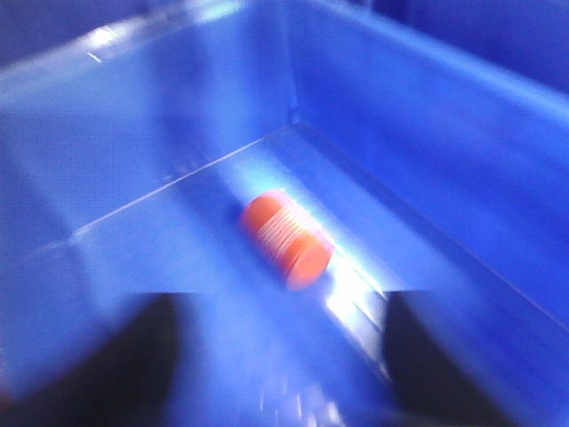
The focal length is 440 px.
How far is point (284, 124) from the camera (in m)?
0.511
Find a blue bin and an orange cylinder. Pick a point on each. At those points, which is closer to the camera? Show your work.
Blue bin: pixel (148, 126), depth: about 42.1 cm
Orange cylinder: pixel (283, 229), depth: about 36.6 cm
Depths: 36.6 < 42.1
Answer: orange cylinder
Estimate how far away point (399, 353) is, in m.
0.105
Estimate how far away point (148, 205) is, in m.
0.459
